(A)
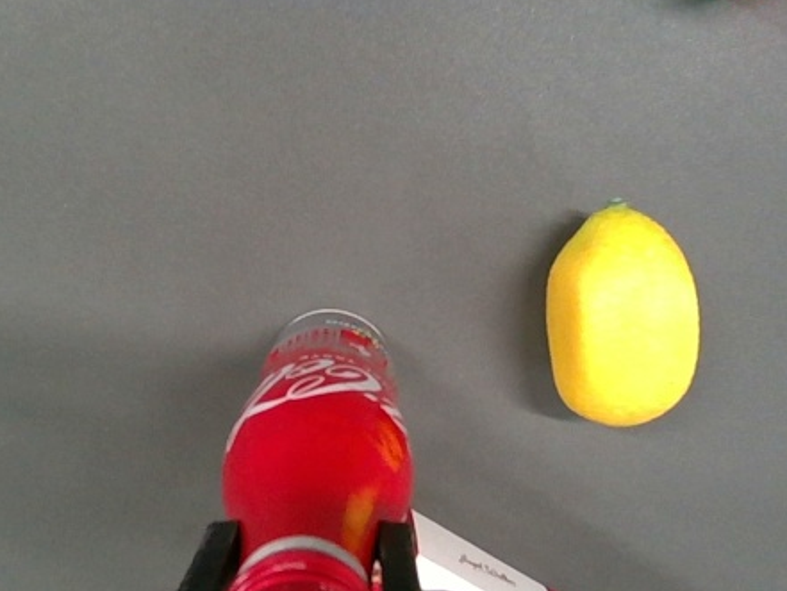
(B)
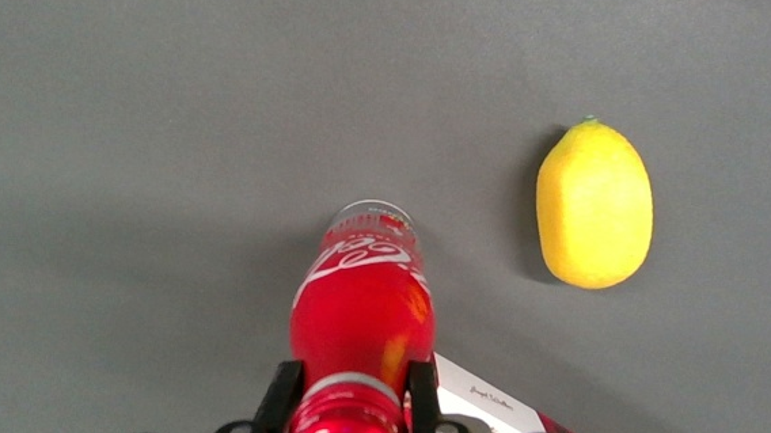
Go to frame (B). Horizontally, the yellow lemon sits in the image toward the right.
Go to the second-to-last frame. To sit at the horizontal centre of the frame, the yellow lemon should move left.
